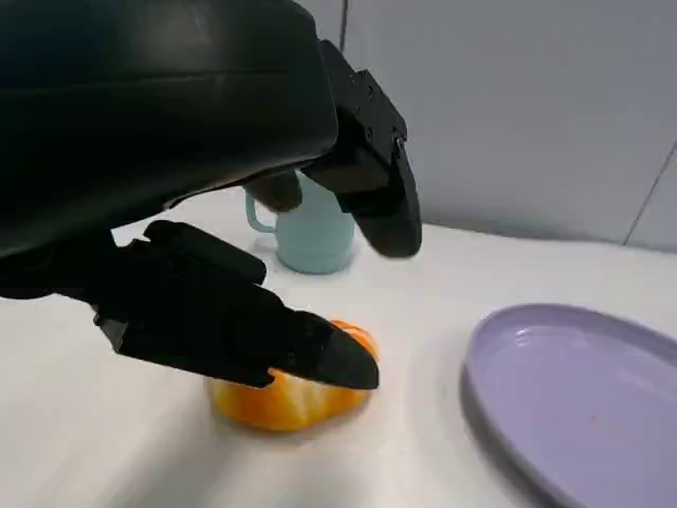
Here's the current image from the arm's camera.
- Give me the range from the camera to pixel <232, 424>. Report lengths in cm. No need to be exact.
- 23 cm.
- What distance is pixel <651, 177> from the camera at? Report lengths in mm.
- 460 mm.
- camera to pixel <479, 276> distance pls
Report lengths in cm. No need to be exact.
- 40 cm.
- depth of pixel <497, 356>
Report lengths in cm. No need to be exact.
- 29 cm.
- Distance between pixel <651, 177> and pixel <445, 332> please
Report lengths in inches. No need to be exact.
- 13 in.
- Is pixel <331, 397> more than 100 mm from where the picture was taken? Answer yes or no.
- Yes.
